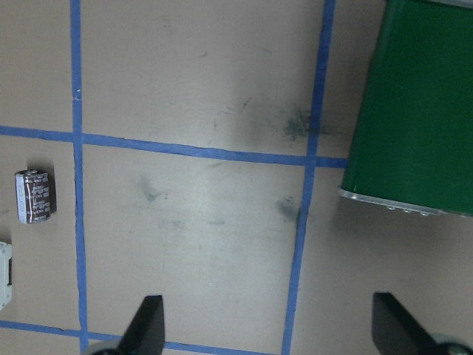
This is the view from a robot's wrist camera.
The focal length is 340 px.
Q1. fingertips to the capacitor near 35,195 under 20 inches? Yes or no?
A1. yes

